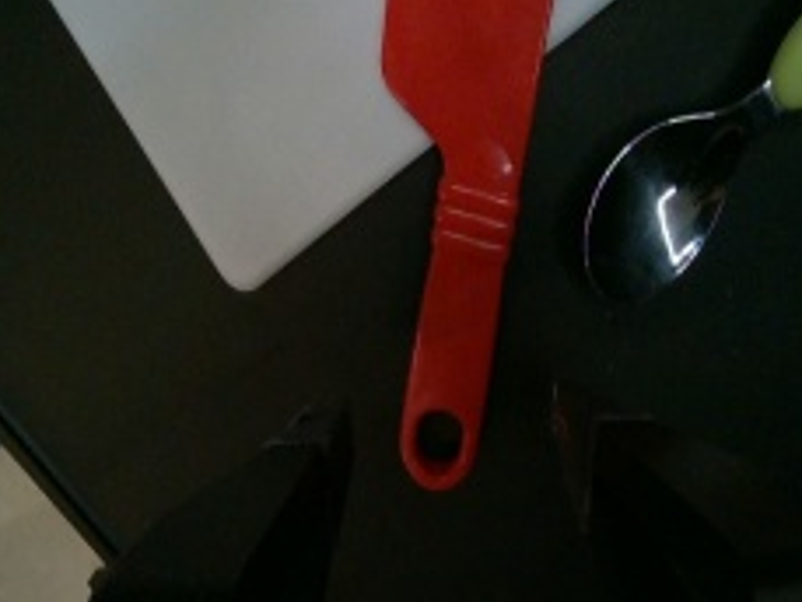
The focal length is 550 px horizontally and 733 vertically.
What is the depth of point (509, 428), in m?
0.17
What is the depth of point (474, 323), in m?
0.15
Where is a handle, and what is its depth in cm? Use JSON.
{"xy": [471, 229], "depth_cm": 14.2}
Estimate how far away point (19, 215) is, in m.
0.16
